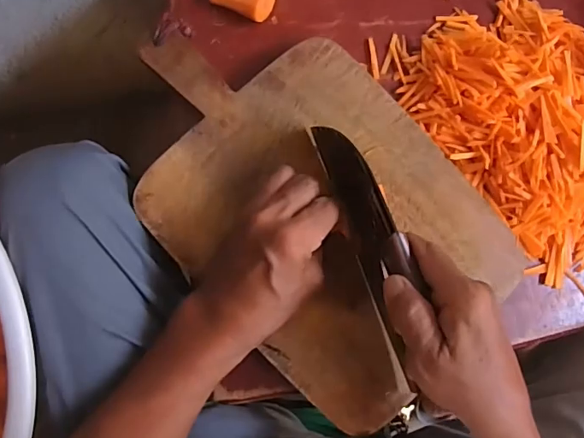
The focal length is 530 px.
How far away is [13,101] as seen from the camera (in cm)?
78.0

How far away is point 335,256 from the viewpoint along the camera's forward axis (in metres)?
0.438

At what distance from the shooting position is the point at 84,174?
0.394 metres

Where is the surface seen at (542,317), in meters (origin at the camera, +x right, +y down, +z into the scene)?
(0.254, 0.097, 0.481)

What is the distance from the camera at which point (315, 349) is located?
1.398ft

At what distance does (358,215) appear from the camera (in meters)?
0.438

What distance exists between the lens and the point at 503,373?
31.4cm

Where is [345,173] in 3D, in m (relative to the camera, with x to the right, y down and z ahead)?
(0.045, -0.039, 0.439)

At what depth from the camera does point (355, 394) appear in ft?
1.391

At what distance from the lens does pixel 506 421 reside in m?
0.308

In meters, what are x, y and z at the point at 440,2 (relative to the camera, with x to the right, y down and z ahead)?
(0.155, -0.230, 0.504)

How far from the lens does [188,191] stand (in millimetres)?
423
